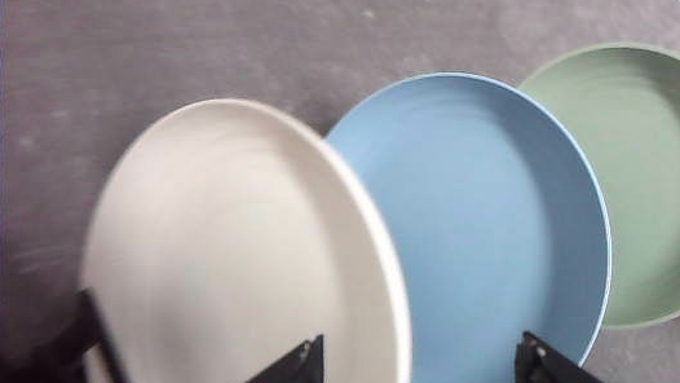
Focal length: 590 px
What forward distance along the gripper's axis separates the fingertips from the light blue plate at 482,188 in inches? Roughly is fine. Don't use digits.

eight inches

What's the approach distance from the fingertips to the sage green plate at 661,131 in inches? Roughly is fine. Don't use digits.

eleven inches

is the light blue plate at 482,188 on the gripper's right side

yes

